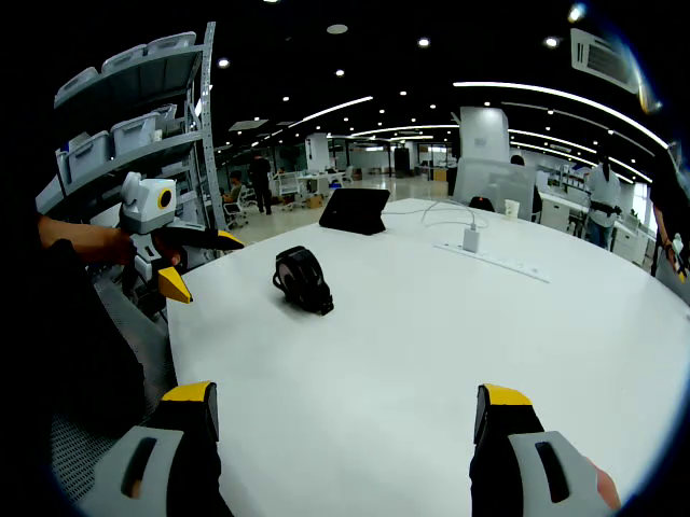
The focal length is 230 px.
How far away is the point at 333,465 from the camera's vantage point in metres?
0.138

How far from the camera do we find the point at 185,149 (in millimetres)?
852

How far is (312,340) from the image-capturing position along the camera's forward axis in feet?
0.918

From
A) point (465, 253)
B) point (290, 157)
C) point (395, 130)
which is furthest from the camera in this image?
point (290, 157)

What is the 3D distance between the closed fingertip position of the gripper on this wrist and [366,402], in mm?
95

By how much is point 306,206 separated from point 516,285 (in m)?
4.524

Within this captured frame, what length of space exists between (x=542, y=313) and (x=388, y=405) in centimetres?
29.0

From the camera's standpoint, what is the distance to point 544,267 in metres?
0.386

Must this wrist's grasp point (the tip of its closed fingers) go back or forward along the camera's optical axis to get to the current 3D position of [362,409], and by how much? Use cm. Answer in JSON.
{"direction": "forward", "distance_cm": 6.2}

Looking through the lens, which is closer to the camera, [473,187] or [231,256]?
[231,256]

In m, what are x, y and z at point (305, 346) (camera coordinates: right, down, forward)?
(-0.053, 0.091, 0.272)

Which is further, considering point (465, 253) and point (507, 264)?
point (465, 253)

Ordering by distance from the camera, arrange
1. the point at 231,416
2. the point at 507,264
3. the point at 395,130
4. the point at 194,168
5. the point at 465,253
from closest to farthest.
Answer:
1. the point at 231,416
2. the point at 507,264
3. the point at 465,253
4. the point at 194,168
5. the point at 395,130

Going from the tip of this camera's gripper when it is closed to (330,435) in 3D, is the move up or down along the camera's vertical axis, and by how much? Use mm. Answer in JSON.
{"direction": "down", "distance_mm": 82}

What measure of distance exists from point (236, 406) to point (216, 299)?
26.0 cm

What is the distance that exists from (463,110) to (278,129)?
4572mm

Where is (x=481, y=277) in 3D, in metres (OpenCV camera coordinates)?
(0.251, 0.008, 0.379)

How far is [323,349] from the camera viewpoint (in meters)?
0.265

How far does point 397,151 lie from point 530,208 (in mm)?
4869

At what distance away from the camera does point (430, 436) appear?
0.152 metres

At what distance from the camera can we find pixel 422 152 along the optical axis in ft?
16.166

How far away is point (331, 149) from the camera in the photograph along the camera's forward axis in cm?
514.1

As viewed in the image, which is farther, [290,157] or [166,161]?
[290,157]

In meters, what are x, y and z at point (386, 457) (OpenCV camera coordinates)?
(0.032, 0.152, 0.142)

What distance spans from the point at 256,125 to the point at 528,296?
6.109m

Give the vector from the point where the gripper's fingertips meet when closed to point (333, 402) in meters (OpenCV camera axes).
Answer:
(-0.018, 0.064, 0.073)

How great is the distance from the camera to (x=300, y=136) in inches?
201.24
